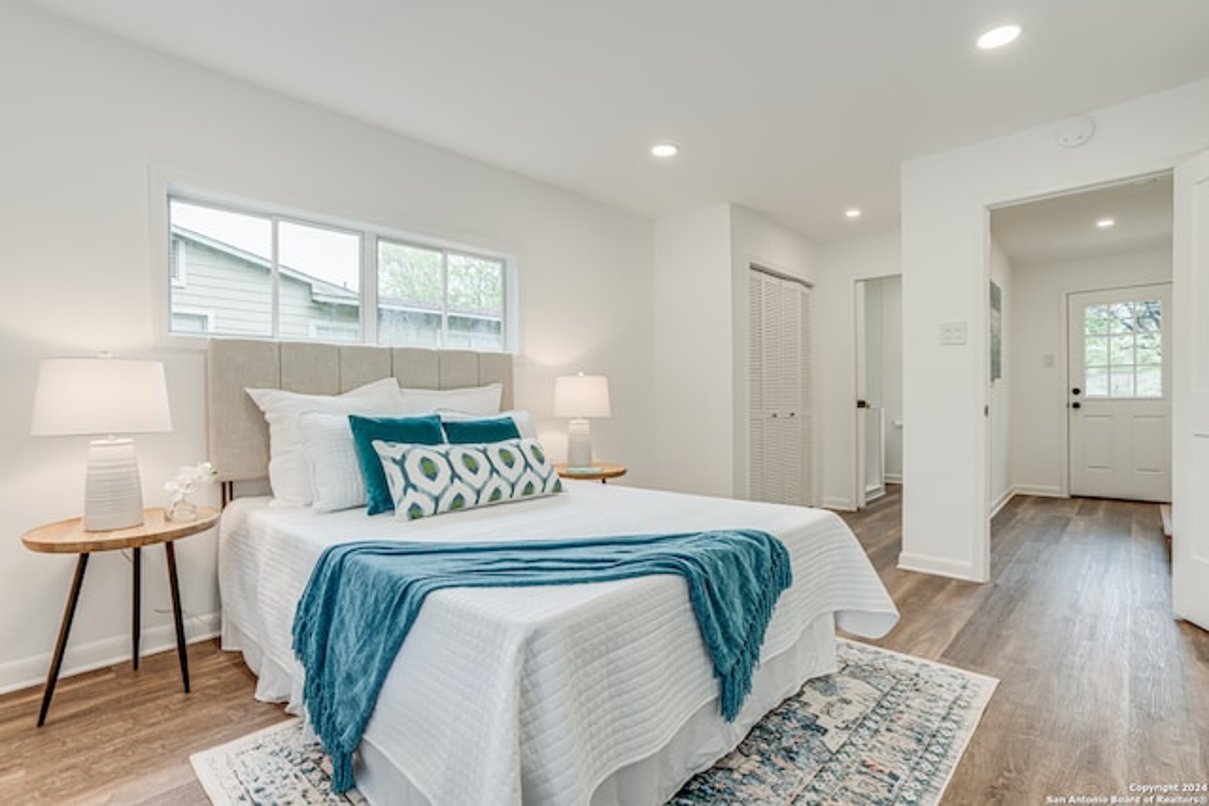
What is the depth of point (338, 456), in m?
2.43
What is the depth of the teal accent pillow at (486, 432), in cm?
282.8
